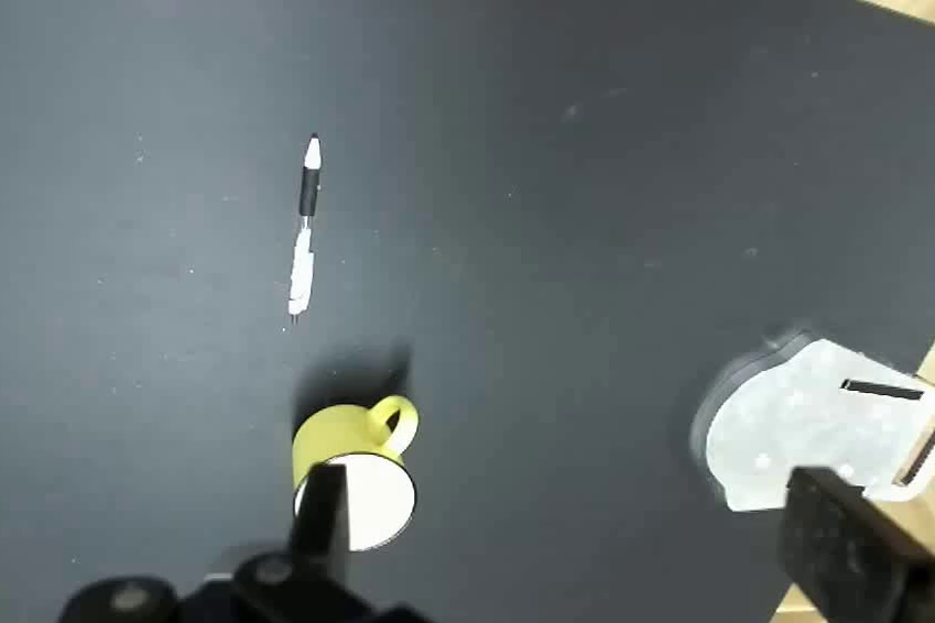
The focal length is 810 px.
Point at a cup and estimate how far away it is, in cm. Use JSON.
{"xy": [349, 438], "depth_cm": 61.7}
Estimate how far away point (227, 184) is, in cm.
56.7
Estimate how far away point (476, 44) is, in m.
0.56
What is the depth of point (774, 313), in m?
0.72
